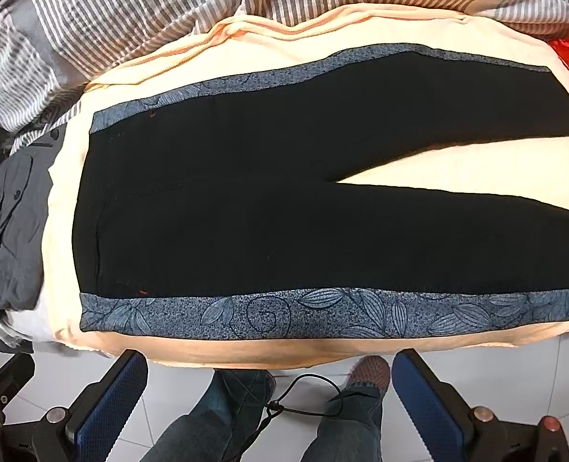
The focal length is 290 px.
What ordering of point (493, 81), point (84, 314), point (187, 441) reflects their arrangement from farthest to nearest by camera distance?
point (187, 441) > point (84, 314) > point (493, 81)

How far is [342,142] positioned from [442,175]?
0.117 metres

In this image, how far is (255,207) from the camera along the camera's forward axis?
1.051ft

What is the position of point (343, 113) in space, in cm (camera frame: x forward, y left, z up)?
(32.2, -6.9, 13.9)

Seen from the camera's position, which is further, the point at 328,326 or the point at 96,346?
the point at 96,346

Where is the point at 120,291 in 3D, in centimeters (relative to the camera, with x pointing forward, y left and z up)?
(33.5, 21.4, -7.4)

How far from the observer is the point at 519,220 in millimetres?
249

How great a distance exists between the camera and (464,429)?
0.056 metres

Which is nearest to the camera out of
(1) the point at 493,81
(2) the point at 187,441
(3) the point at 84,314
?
(1) the point at 493,81

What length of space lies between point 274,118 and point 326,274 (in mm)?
196

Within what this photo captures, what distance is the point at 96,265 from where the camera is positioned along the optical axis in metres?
0.348

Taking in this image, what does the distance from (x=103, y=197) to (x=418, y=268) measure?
1.356 feet

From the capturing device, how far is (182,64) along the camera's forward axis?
40.0 cm

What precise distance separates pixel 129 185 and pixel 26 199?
1.068 ft

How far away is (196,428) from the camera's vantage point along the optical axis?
1.553ft

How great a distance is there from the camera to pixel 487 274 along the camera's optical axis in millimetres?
253

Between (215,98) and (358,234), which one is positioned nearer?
(358,234)

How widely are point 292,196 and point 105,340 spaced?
33.5 centimetres

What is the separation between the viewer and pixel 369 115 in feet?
1.025

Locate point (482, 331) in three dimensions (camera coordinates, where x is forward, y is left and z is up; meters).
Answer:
(0.254, -0.217, -0.101)

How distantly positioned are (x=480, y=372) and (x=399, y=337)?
27.92 inches

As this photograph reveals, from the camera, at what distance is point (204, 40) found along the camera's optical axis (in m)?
0.385
